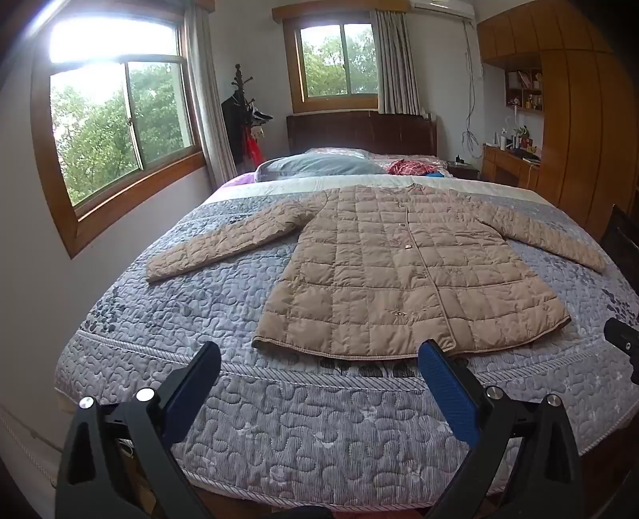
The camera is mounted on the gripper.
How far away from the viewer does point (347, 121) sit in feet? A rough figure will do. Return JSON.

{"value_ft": 8}

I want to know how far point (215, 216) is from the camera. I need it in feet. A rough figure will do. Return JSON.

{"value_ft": 2}

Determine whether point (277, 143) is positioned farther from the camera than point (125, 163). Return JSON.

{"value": true}

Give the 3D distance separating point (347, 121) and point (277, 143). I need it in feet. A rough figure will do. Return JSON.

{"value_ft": 3}

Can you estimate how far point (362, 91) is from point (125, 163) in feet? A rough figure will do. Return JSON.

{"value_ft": 9}

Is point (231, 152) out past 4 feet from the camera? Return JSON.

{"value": true}

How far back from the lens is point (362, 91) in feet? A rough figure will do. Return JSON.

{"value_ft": 8}

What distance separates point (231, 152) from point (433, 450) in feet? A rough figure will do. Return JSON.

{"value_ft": 8}

